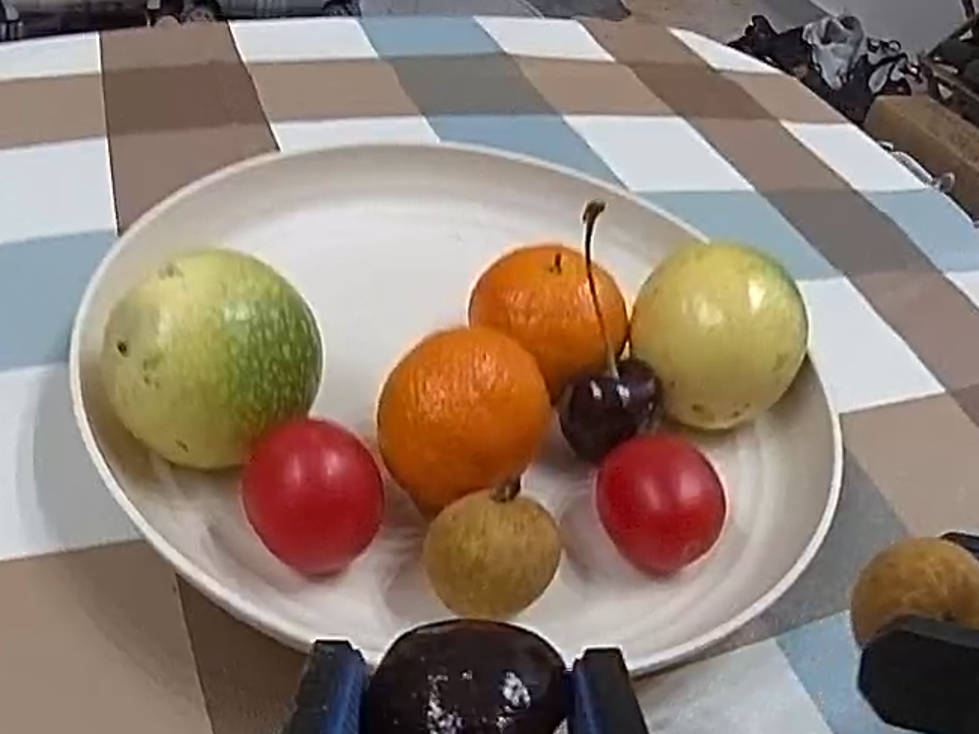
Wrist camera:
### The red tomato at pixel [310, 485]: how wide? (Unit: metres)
0.032 m

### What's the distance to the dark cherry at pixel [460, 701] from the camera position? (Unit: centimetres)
11.7 cm

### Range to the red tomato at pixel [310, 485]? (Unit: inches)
7.6 in

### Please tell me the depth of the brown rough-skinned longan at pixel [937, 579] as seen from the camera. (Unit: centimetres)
14.2 cm

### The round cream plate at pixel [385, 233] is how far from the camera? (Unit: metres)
0.306 m

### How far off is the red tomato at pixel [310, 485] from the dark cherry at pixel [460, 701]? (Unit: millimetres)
85 mm

